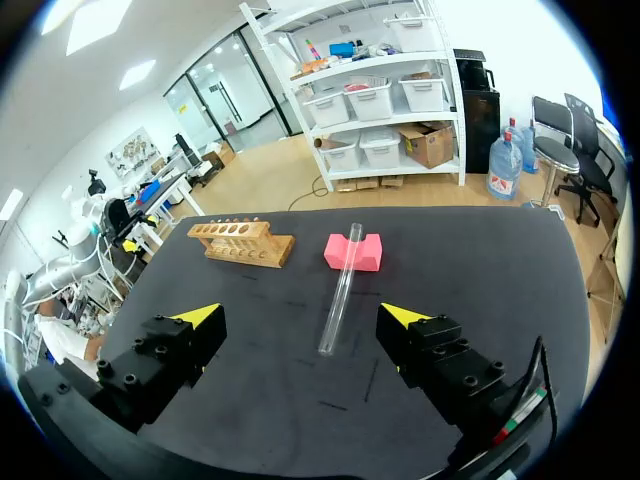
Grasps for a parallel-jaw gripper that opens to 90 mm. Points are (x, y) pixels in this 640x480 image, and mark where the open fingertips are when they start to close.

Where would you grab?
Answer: [[319, 260], [363, 282]]

